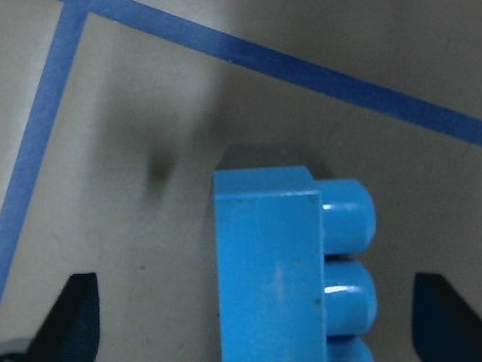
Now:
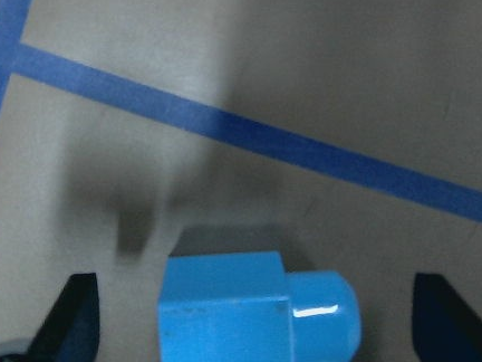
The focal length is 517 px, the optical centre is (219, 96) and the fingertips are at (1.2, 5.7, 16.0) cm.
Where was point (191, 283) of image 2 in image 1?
[239, 183]
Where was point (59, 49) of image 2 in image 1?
out of view
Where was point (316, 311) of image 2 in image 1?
[340, 206]
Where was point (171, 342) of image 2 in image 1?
[225, 227]
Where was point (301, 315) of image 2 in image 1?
[328, 209]
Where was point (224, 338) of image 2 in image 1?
[267, 225]
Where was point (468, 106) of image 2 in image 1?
[464, 44]
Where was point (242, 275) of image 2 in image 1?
[279, 179]
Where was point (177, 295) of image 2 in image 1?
[229, 191]
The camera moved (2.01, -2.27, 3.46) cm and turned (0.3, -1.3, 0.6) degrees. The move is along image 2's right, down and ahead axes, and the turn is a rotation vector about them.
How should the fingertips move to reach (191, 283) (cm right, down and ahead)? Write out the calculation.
Match in image 1: (239, 183)
Lens distortion: small
Corrected for the turn = (239, 183) rotated by (-0.3, 1.3, -0.6) degrees = (252, 186)
Parallax in y = 186 - 283 = -97 px
Pixels from centre = 186 - 96 = 90 px
Depth = (focal length * move down - pixels from centre * move ahead) / parallax = (517 * (-2.27) - 90 * 3.46) / (-97) = (-1173.59 - 311.4) / (-97) = -1484.99 / (-97) = 15.3 cm
Right of the camera = (x - centre x) * depth / focal length = (191 - 219) * 15.3 / 517 = -0.8 cm
Down from the camera = (y - centre y) * depth / focal length = (283 - 96) * 15.3 / 517 = 5.5 cm
From the fingertips = (right, down, depth) - fingertips = (-0.8, 5.5, 15.3) - (1.2, 5.7, 16.0) = (-2.0, -0.2, -0.7) cm
Between the fingers? maybe
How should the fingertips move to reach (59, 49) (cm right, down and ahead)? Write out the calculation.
Match in image 1: out of view, so can't triangulate
Depth: about 16.2 cm
Right of the camera = (x - centre x) * depth / focal length = (59 - 219) * 16.2 / 517 = -5.0 cm
Down from the camera = (y - centre y) * depth / focal length = (49 - 96) * 16.2 / 517 = -1.5 cm
From the fingertips = (right, down, depth) - fingertips = (-5.0, -1.5, 16.2) - (1.2, 5.7, 16.0) = (-6.2, -7.2, 0.2) cm
Between the fingers? no
